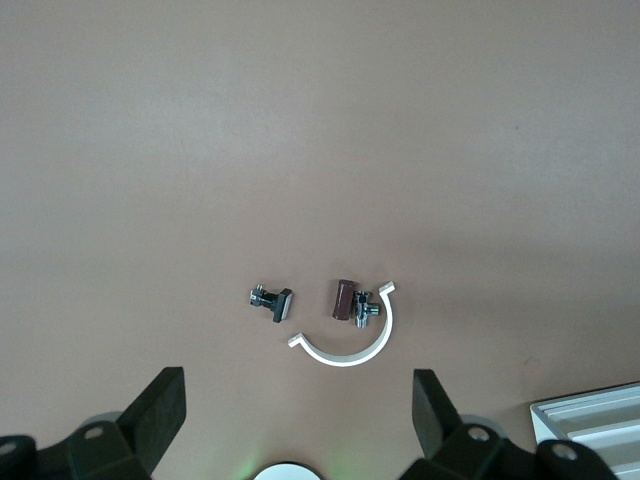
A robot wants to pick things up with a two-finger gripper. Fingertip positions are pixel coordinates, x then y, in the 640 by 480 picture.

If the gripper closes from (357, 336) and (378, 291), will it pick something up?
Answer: No

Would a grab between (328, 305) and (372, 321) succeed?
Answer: Yes

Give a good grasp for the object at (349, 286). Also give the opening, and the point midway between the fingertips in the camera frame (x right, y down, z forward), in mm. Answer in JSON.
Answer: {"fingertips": [[346, 324], [366, 283]], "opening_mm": 76, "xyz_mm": [55, 98, 640]}

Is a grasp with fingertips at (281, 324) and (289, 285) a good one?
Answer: Yes

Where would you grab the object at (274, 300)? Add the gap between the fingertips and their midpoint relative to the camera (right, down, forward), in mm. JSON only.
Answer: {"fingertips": [[272, 325], [288, 280]], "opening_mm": 83, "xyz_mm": [-71, 98, 644]}

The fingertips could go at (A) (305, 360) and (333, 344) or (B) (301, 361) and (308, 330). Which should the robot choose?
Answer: A

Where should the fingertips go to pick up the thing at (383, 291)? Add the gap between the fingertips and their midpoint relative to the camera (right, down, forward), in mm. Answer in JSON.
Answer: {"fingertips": [[352, 342], [366, 368]], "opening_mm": 54, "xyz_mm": [62, 188, 656]}

